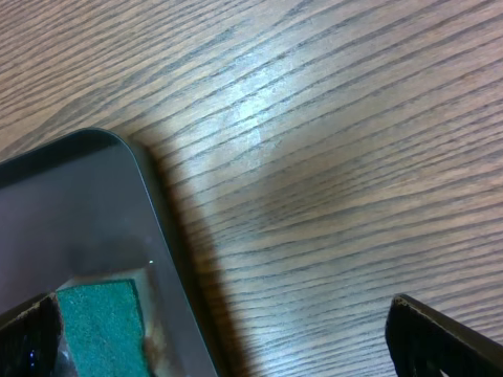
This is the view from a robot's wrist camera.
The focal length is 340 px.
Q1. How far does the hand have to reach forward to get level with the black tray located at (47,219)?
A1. 12.9 centimeters or so.

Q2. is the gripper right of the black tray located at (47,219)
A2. Yes

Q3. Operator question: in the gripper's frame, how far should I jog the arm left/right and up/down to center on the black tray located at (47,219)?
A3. The gripper should go 12.0 centimeters left and 4.5 centimeters down.

